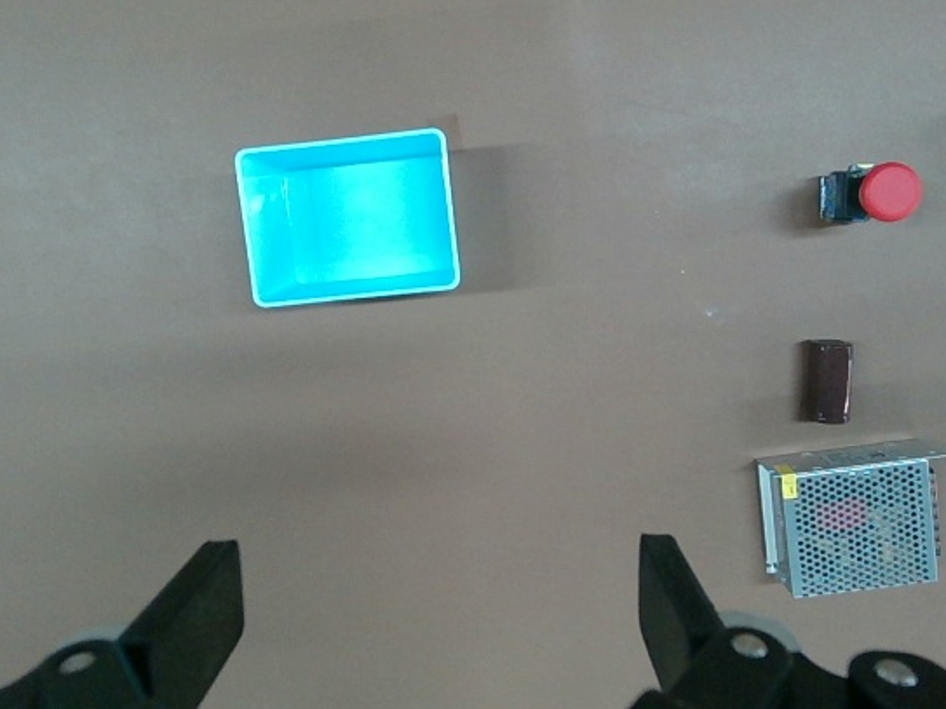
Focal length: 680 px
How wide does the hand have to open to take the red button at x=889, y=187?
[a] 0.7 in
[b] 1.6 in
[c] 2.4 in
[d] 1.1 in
b
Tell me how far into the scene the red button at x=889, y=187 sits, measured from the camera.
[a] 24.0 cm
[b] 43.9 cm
b
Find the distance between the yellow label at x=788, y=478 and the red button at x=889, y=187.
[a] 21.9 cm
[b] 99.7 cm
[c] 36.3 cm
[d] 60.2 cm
a
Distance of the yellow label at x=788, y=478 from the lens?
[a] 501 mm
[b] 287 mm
a
